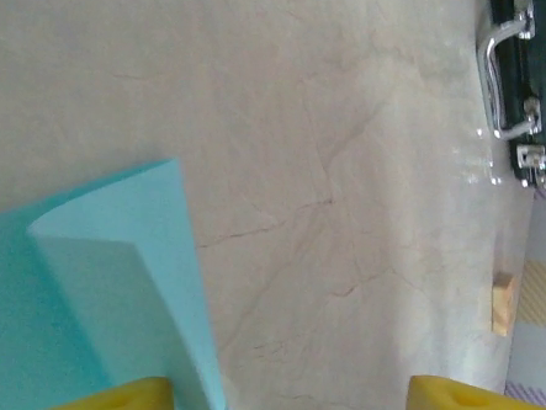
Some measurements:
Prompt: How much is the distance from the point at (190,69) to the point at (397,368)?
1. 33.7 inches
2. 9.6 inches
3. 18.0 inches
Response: 2.

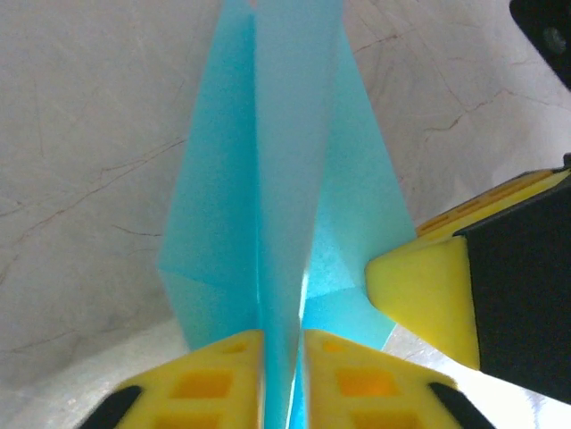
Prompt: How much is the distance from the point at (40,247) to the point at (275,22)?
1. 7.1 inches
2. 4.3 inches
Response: 2.

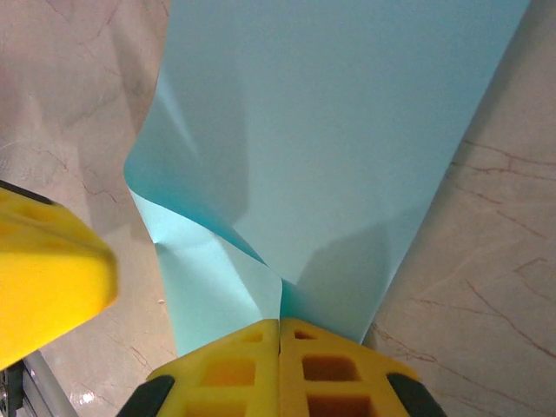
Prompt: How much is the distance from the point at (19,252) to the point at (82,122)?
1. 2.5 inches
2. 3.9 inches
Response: 2.

